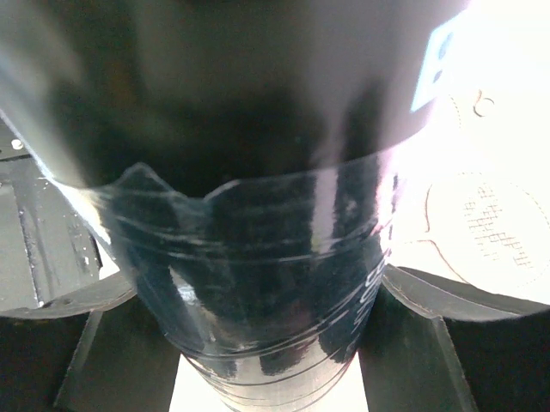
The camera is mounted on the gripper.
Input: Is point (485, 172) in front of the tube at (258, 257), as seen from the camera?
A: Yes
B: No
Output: B
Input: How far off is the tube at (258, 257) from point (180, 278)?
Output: 0.016 m
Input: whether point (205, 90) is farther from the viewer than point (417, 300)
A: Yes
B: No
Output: B
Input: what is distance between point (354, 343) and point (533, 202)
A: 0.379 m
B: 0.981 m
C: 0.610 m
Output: C
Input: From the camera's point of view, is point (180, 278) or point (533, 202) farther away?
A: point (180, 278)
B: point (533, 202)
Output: B
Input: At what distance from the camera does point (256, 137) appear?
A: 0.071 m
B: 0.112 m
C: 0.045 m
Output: C
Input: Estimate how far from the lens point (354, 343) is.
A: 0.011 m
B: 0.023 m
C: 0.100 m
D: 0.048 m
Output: C
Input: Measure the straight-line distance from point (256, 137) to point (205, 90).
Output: 0.009 m
